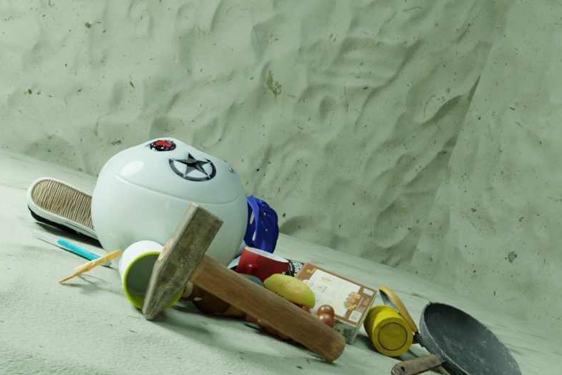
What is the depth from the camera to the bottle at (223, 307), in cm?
100.2
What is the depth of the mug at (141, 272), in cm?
92.5
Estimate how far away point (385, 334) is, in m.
1.171
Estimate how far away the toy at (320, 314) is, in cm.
99.7
